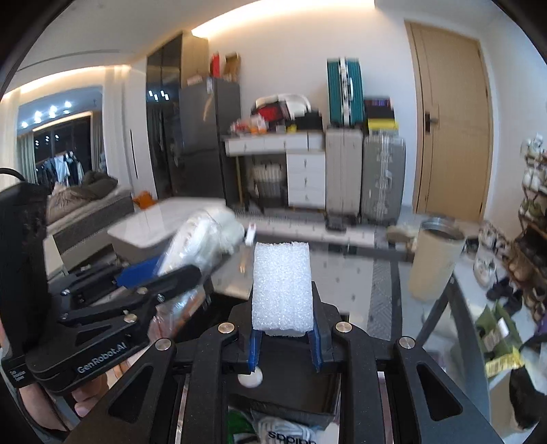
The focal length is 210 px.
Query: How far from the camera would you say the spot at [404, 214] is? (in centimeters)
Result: 179.4 centimeters.
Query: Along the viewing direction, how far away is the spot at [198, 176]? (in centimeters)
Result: 206.3 centimeters.
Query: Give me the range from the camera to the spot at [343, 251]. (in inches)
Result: 18.6 inches.
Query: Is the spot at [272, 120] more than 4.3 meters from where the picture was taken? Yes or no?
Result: No.
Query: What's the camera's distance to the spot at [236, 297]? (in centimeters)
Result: 24.3 centimeters.
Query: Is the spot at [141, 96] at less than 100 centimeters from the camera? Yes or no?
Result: No.
